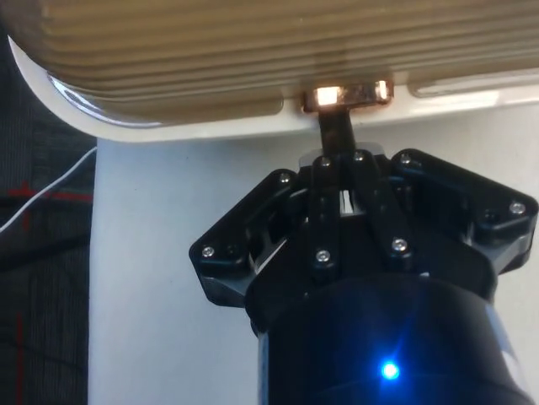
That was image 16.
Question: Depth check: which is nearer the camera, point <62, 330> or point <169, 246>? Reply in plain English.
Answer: Going with point <169, 246>.

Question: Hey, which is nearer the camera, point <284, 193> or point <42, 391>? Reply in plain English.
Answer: Point <284, 193>, by the look of it.

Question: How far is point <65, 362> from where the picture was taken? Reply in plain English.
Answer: I'd estimate 132.0cm.

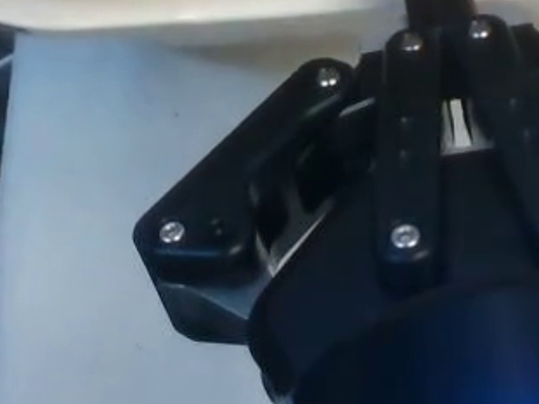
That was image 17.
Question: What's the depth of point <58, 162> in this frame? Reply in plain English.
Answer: 47.5cm or so.

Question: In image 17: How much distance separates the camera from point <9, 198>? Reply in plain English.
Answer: Roughly 48.2cm.

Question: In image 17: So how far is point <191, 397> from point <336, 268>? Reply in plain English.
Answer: About 33.6cm, straight-line.

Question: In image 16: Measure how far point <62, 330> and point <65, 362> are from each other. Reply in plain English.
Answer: Best guess: 8.6cm.

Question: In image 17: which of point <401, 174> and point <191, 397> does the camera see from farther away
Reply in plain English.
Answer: It would be point <191, 397>.

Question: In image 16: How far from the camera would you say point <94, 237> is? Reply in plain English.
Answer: Roughly 44.1cm.

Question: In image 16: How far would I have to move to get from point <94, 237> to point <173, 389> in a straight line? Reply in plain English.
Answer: Around 14.8cm.

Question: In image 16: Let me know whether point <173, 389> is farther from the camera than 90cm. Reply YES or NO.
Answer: NO.

